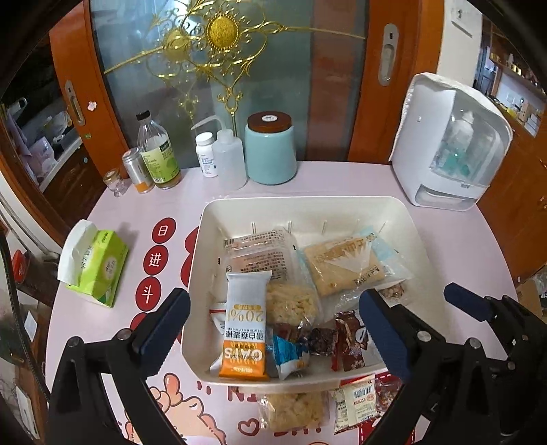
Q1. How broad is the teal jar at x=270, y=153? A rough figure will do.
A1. Somewhere near 4 inches.

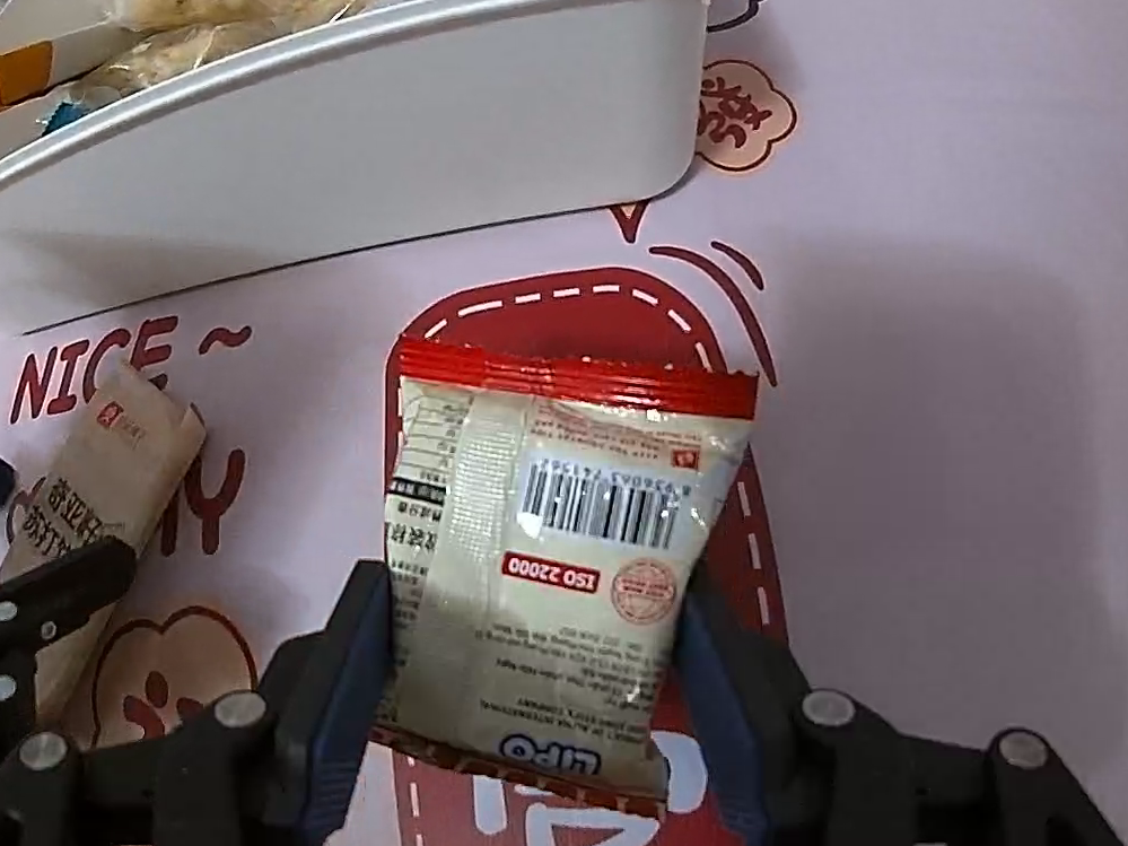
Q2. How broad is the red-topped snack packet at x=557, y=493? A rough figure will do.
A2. Somewhere near 2 inches.

